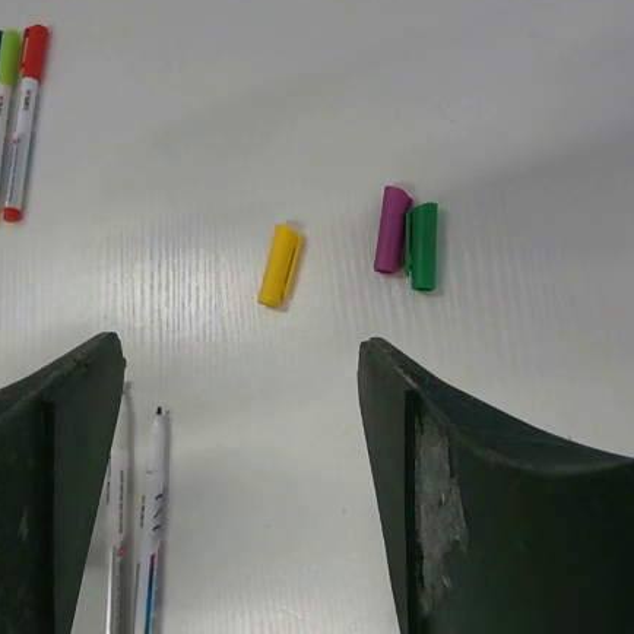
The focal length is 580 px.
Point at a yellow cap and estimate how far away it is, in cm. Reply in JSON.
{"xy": [281, 263], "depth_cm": 29.0}
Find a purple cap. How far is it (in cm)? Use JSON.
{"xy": [393, 230], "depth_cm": 27.4}
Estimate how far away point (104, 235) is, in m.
0.341
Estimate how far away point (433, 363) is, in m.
0.263
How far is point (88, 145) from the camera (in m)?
0.361
